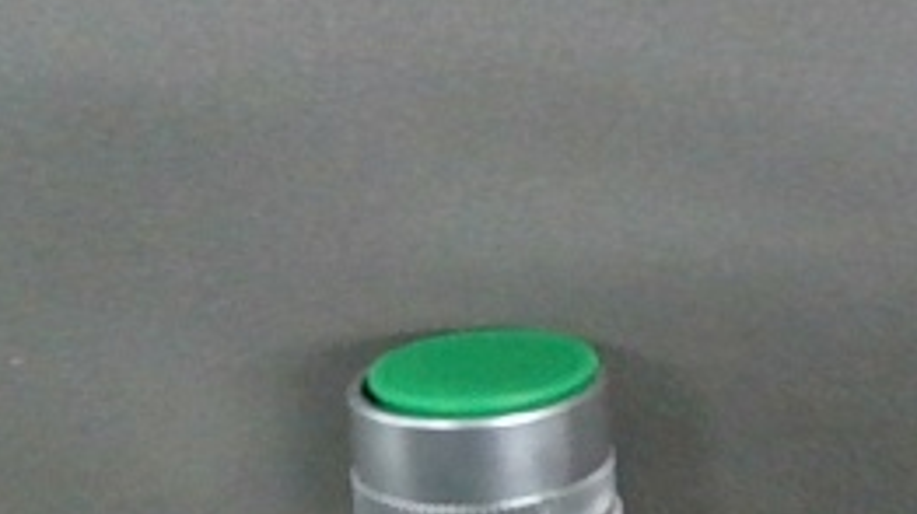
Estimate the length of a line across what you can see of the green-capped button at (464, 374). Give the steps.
Actual size ≈ 2.4 cm
Opposite edges: (369, 374), (596, 374)
Apparent size = 596 - 369 = 227 px
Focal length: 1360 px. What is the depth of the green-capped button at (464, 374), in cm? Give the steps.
Depth = focal length * actual size / apparent size = 1360 * 2.4 / 227 = 14.4 cm
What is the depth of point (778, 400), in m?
0.156
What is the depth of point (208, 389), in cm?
15.8
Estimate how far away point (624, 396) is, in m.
0.157
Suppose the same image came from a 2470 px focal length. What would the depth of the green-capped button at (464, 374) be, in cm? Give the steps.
Depth = focal length * actual size / apparent size = 2470 * 2.4 / 227 = 26.1 cm
